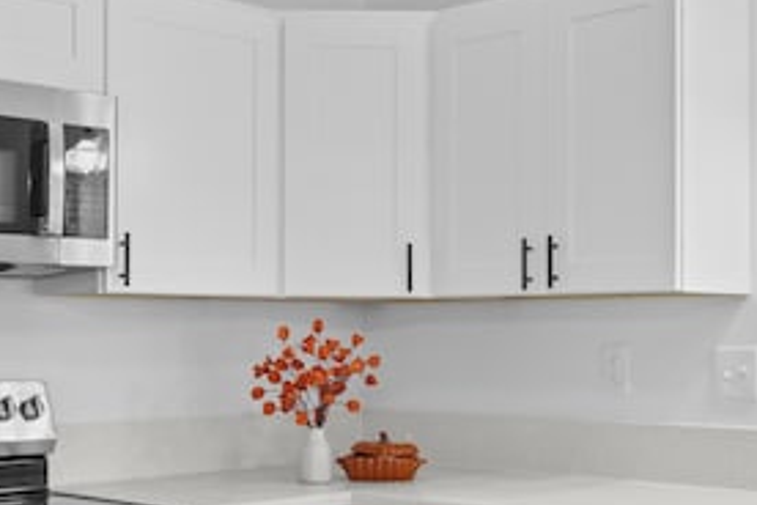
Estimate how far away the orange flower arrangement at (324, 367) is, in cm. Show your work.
Edge pixels: (250, 373), (380, 373)
Physical span ≈ 34.3 cm
Span in pixels = 380 - 250 = 130 px
Focal length ≈ 1360 px
Distance = focal length * physical span / span in pixels = 1360 * 34.3 / 130 = 358.8 cm
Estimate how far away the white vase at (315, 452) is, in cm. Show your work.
Edge pixels: (318, 426), (318, 485)
Physical span ≈ 15.4 cm
Span in pixels = 485 - 426 = 59 px
Distance = focal length * physical span / span in pixels = 1360 * 15.4 / 59 = 355.0 cm
